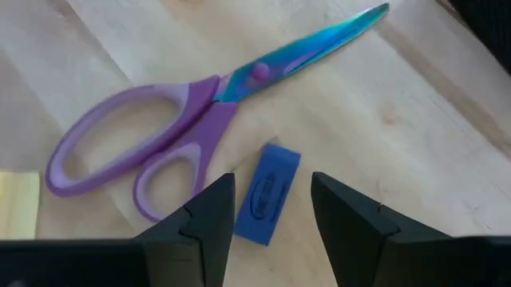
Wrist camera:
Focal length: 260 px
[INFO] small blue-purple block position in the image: (267,198)
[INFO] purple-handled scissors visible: Yes.
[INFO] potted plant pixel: No potted plant in this image.
